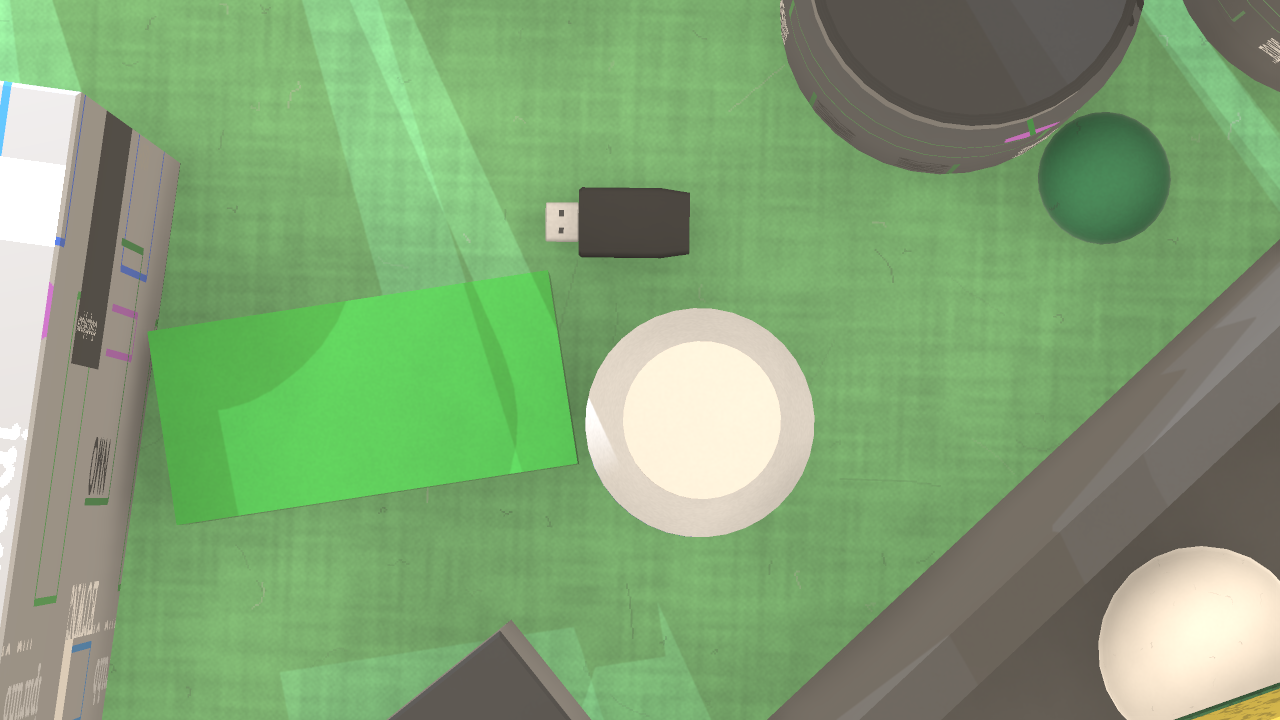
**Range to the plug at x=623, y=222?**
Around 42.6 inches.

**Need depth of the ball at x=1104, y=178 from the camera.**
It's about 41.8 inches away.

**camera distance: the point at x=95, y=113 less than the point at x=209, y=20? Yes or no?**
yes

**What's the range from the camera to the bottle at x=699, y=422?**
Looks like 38.5 inches.

**Say the depth of the block at x=363, y=398.**
It's 41.7 inches away.

**Camera distance of the point at x=334, y=389?**
Approximately 41.7 inches.

**Is the distance from the camera to the point at x=97, y=186 greater than the distance to the point at x=795, y=529? Yes or no?**
no

